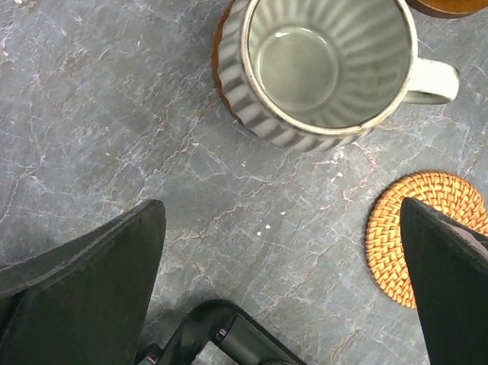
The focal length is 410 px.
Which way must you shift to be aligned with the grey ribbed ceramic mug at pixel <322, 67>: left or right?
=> right
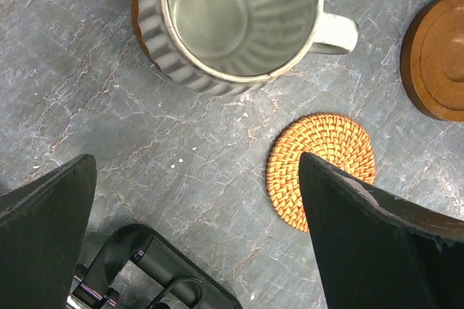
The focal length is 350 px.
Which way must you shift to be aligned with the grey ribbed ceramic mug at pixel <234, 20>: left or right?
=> right
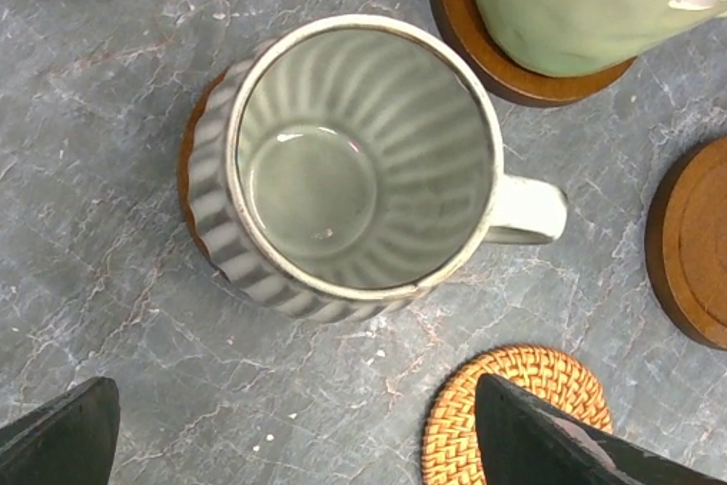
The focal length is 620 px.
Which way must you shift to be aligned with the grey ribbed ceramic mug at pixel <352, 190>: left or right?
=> right
